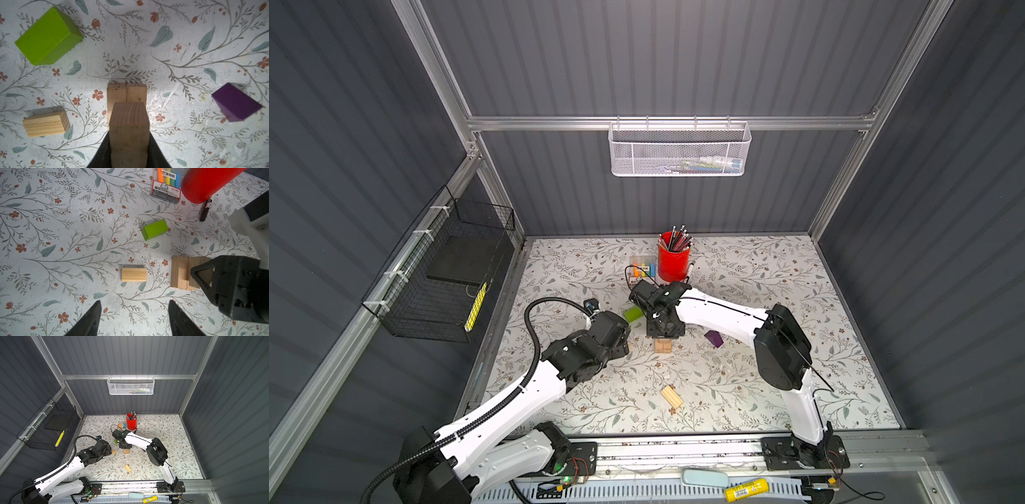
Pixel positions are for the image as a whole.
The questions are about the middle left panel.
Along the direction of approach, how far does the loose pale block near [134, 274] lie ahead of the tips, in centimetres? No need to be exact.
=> 11 cm.
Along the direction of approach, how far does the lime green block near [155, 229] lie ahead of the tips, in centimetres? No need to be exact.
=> 17 cm.
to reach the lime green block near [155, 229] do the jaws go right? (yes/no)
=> Yes.
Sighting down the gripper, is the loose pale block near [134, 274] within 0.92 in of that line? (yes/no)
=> No.
